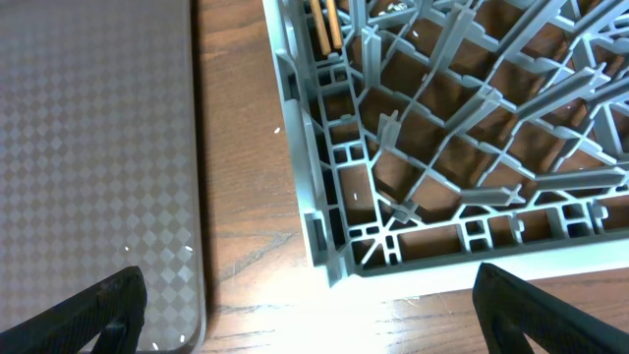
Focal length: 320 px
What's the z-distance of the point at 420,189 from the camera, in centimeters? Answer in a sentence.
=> The camera is separated from the point at 420,189 by 25.3 centimeters.
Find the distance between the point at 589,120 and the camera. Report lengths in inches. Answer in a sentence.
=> Seen from the camera, the point at 589,120 lies at a depth of 8.9 inches.
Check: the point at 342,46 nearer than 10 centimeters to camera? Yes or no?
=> No
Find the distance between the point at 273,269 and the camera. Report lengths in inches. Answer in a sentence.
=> The distance between the lens and the point at 273,269 is 10.9 inches.
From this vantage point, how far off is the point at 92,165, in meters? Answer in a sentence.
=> From the lens, the point at 92,165 is about 0.319 meters away.
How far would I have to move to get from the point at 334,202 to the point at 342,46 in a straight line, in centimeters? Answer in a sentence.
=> The straight-line distance between the point at 334,202 and the point at 342,46 is 12.8 centimeters.
